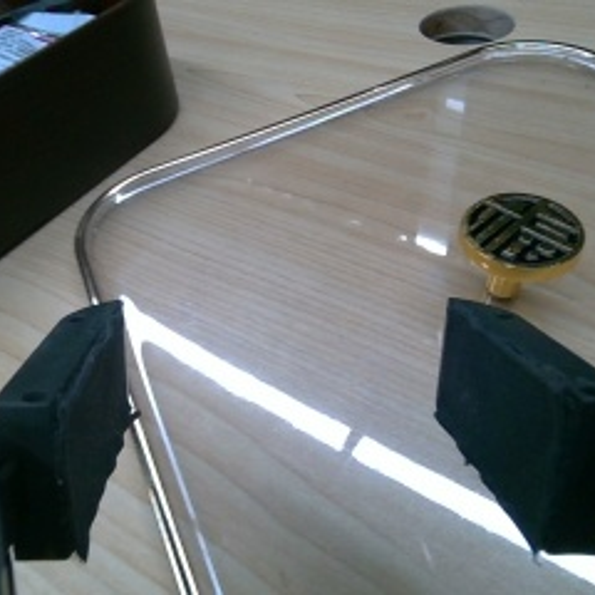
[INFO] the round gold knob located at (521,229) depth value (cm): 15.5
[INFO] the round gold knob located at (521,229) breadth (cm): 3.3
